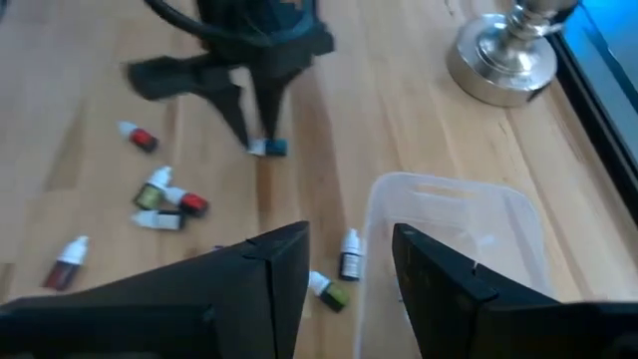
the red-capped bottle near (136, 135) horizontal offset from tool tip: left 8.2 in
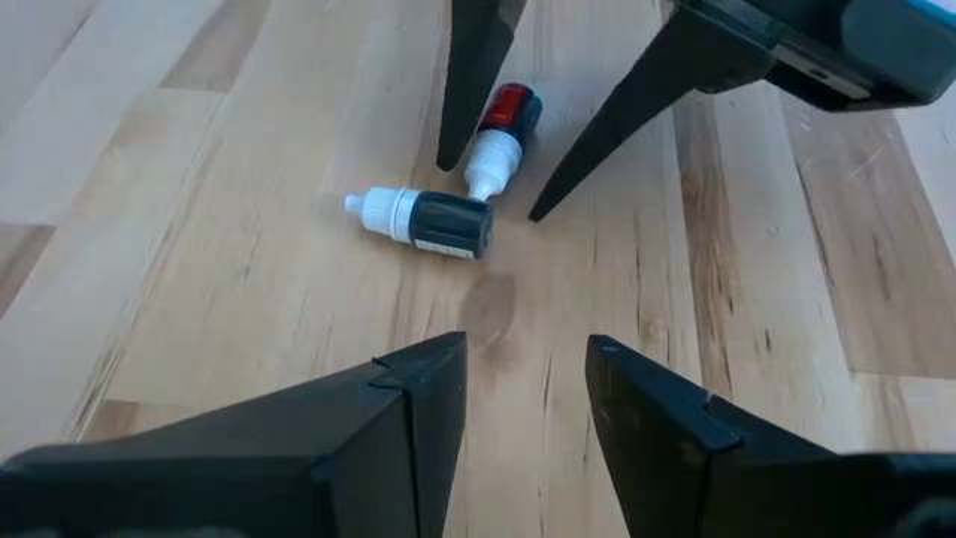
the white cap near (496, 154) horizontal offset from tool tip: left 0.3 in
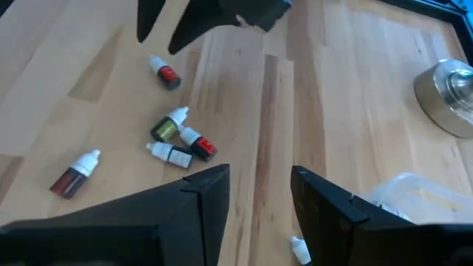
the white cap near (84, 165) horizontal offset from tool tip: left 5.9 in
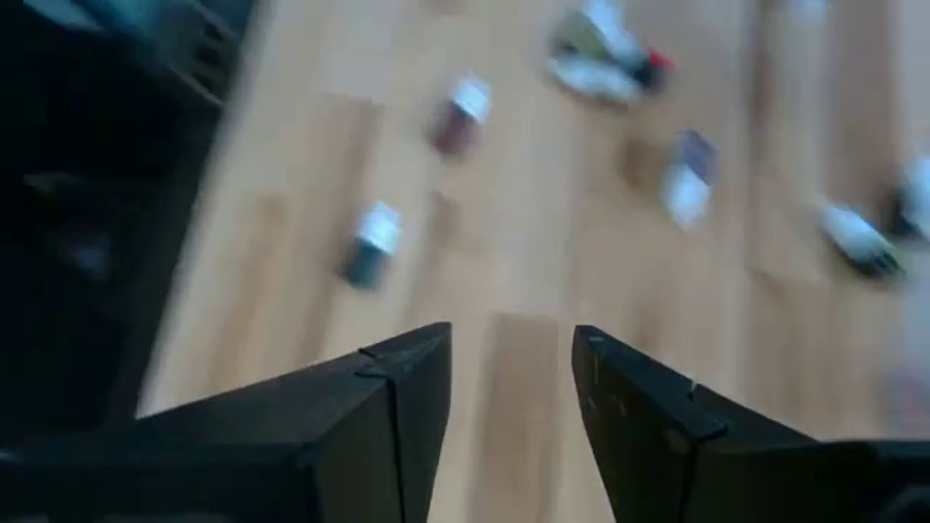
the stray bottle near (467, 109) horizontal offset from tool tip: left 0.6 in
